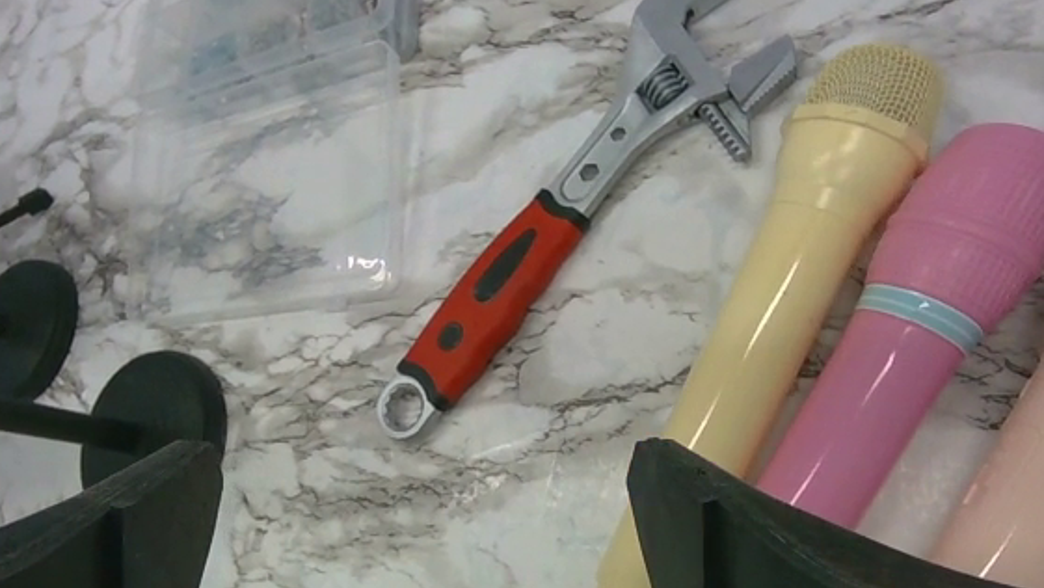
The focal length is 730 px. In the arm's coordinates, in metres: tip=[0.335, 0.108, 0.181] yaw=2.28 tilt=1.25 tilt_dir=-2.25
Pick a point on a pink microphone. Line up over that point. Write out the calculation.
Pink microphone: at (959, 255)
Going straight down, the gripper lands at: (643, 530)
Gap right in the image ≈ 0.117 m
Gap up in the image ≈ 0.071 m
Image right, in the arm's axes = (cos(yaw), sin(yaw)) = (cos(2.28), sin(2.28)) = (-0.651, 0.759)
Image up, in the arm's axes = (-sin(yaw), cos(yaw)) = (-0.759, -0.651)
Move = gap right × image right + gap up × image up = 0.117 × (-0.651, 0.759) + 0.071 × (-0.759, -0.651) = (-0.130, 0.043) m
New position = tip + move = (0.335, 0.108) + (-0.130, 0.043) = (0.205, 0.151) m
Length of the move = √((-0.130)² + 0.043²) = 0.137 m
Lined up to begin with (within 0.02 m)? 0.137 ≥ 0.02, so no
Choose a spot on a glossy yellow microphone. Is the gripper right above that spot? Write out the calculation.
Glossy yellow microphone: at (860, 133)
Going straight down, the gripper lands at: (643, 530)
Gap right in the image ≈ 0.098 m
Gap up in the image ≈ 0.119 m
Image right, in the arm's axes = (cos(yaw), sin(yaw)) = (cos(2.28), sin(2.28)) = (-0.651, 0.759)
Image up, in the arm's axes = (-sin(yaw), cos(yaw)) = (-0.759, -0.651)
Move = gap right × image right + gap up × image up = 0.098 × (-0.651, 0.759) + 0.119 × (-0.759, -0.651) = (-0.154, -0.003) m
New position = tip + move = (0.335, 0.108) + (-0.154, -0.003) = (0.181, 0.105) m
Length of the move = √((-0.154)² + (-0.003)²) = 0.154 m
Lined up (within 0.02 m)? 0.154 ≥ 0.02, so no
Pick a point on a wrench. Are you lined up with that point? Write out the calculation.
Wrench: at (669, 88)
Going straight down, the gripper lands at: (643, 530)
Gap right in the image ≈ 0.035 m
Gap up in the image ≈ 0.184 m
Image right, in the arm's axes = (cos(yaw), sin(yaw)) = (cos(2.28), sin(2.28)) = (-0.651, 0.759)
Image up, in the arm's axes = (-sin(yaw), cos(yaw)) = (-0.759, -0.651)
Move = gap right × image right + gap up × image up = 0.035 × (-0.651, 0.759) + 0.184 × (-0.759, -0.651) = (-0.162, -0.093) m
New position = tip + move = (0.335, 0.108) + (-0.162, -0.093) = (0.173, 0.015) m
Length of the move = √((-0.162)² + (-0.093)²) = 0.187 m
Lined up (within 0.02 m)? 0.187 ≥ 0.02, so no
